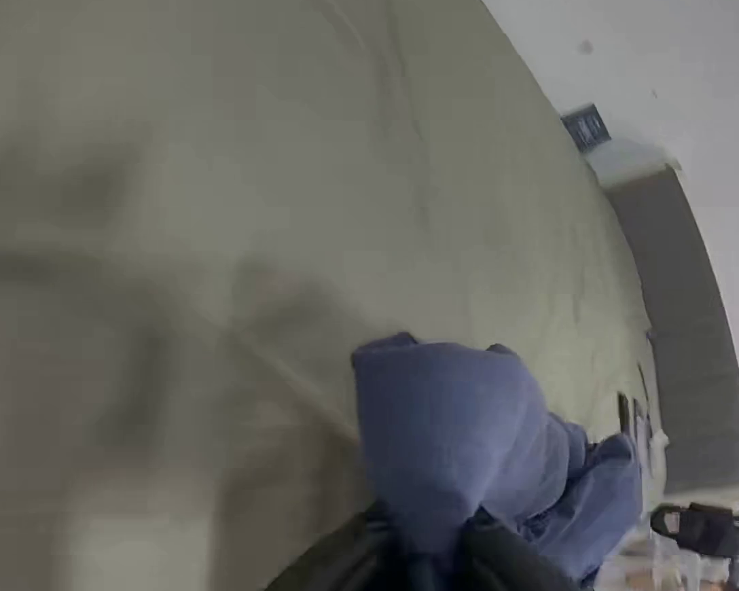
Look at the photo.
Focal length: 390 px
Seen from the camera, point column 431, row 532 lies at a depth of 3.0 inches.
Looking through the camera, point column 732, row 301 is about 72.5 inches away.
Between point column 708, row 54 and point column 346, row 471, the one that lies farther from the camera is point column 708, row 54.
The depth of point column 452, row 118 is 13.9 inches.
